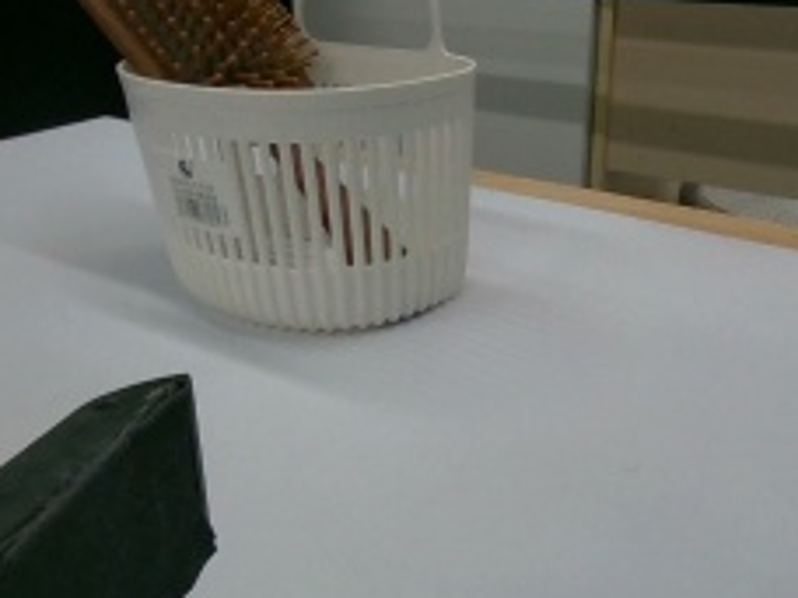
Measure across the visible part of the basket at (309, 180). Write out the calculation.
Physical size ≈ 14.4 cm
Edges: (164, 236), (470, 97)
Size in pixels = √((470 - 164)² + (236 - 97)²) = 336 px
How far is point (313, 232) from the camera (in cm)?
29.9
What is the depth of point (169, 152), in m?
0.301
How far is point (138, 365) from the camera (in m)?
0.303
